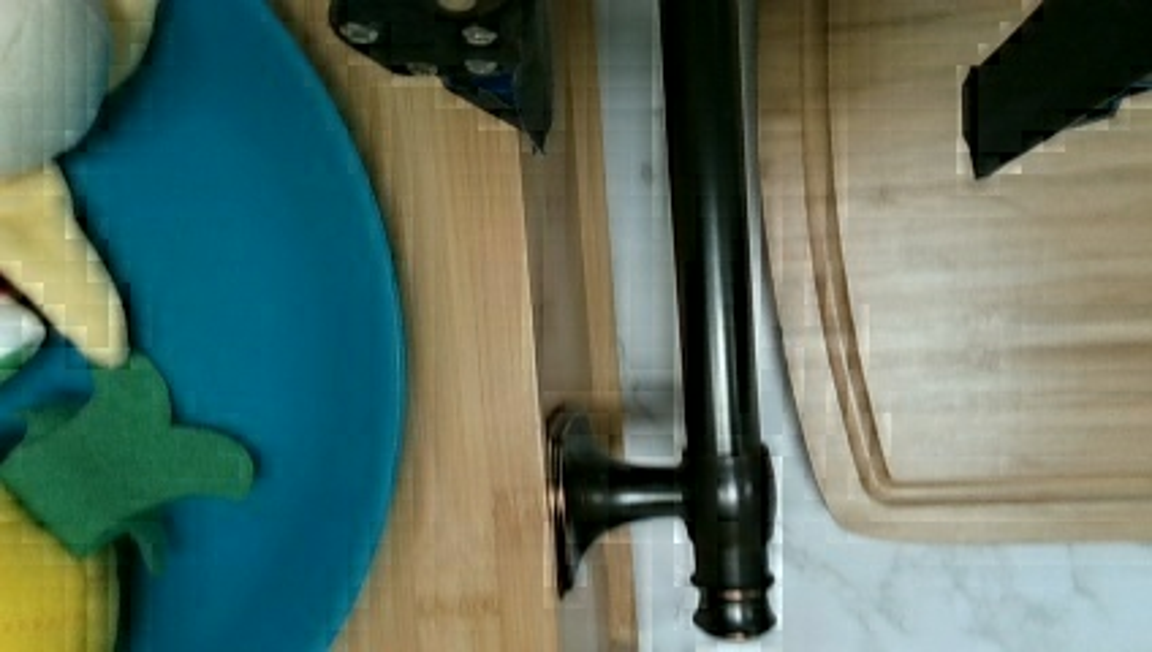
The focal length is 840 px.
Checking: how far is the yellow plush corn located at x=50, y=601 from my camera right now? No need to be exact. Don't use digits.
Nineteen centimetres
